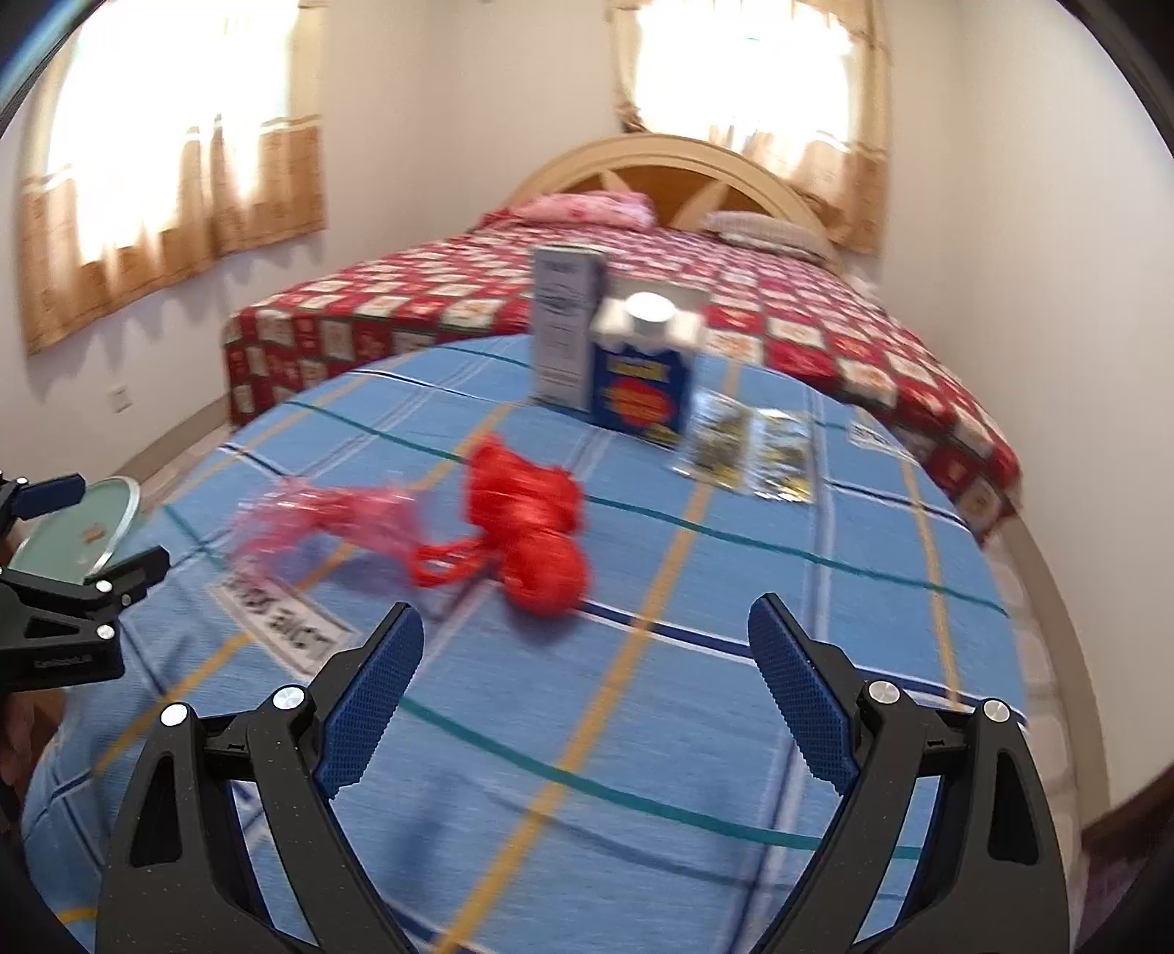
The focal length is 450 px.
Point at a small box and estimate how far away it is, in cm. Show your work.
Location: (646, 356)
Edge pixels: (593, 351), (694, 369)
Size in the image = sqrt((694 - 593)**2 + (369 - 351)**2) = 103 px
True size ~ 7.2 cm
Distance = focal length * true size / size in the image = 450 * 7.2 / 103 = 31.5 cm
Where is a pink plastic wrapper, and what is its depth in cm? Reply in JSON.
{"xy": [373, 518], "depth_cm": 19.3}
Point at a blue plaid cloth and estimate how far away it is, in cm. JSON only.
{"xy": [695, 820], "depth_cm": 12.2}
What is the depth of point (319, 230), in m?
1.68
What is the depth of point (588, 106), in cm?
190.3
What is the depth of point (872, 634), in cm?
18.0
